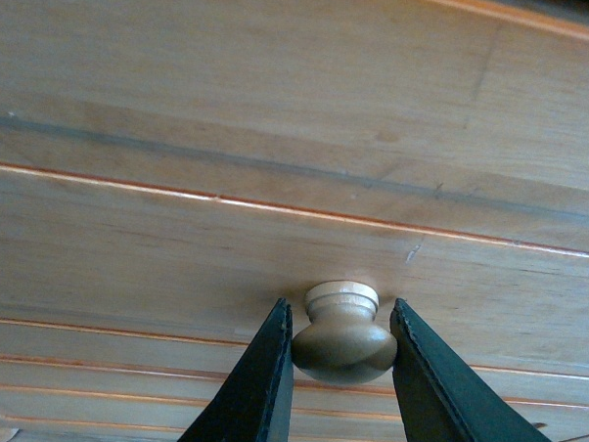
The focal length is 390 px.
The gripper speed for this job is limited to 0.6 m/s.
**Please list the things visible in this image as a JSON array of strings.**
["round knob", "wooden surface with horizontal grooves", "two black gripper fingers"]

**Tell me how far into the scene the surface at (308, 312) sits, measured from the camera. (Unit: inches) Reply in plain English.**
3.7 inches or so.

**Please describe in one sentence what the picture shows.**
The picture shows two black gripper fingers on either side of a round, shiny knob mounted on a wooden surface with horizontal grooves and edges.

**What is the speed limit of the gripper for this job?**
0.6 m/s

**What is the distance between the camera and the knob near (344, 349) (inches)? Reply in plain English.**
The depth is 3.3 inches.

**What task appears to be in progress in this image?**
The gripper appears to be grasping or reaching for a round knob on a wooden surface.

